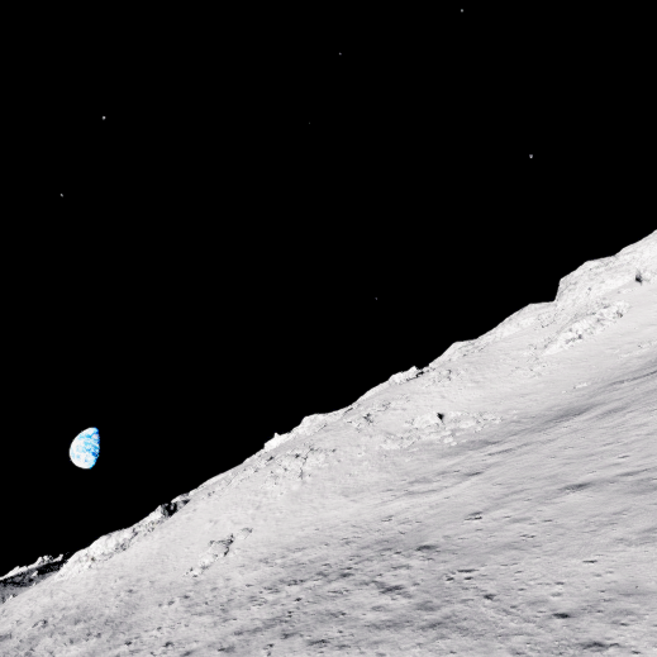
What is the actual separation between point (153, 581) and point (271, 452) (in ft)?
82.0

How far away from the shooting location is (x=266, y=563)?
2476cm

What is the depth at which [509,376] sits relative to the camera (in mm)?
44075

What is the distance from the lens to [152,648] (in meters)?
19.0

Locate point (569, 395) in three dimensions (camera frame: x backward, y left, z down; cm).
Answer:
(-3285, -2009, 576)

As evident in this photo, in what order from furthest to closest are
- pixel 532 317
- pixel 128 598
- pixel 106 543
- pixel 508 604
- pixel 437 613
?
pixel 532 317 > pixel 106 543 > pixel 128 598 > pixel 437 613 > pixel 508 604

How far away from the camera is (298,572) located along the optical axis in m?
20.4

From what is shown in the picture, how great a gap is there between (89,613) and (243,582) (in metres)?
15.5

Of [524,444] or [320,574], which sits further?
[524,444]

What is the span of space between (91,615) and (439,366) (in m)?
49.6

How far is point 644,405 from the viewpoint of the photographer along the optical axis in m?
21.5

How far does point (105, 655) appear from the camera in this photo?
21.1 metres

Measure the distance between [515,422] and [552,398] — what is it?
17.4 ft

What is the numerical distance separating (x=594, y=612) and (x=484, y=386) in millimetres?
36580

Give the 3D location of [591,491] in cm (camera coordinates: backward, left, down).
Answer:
(-1475, -1002, 627)

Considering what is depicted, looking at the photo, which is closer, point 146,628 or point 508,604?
point 508,604

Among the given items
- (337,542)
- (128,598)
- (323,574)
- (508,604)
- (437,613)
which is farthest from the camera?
(128,598)

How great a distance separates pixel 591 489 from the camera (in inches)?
588

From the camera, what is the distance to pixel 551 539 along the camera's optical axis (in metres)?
12.7

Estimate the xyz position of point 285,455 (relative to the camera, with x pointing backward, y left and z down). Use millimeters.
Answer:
(-47357, 5009, 15245)

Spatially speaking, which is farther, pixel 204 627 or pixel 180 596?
pixel 180 596

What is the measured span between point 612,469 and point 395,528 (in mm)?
10267

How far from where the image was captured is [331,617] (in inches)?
550
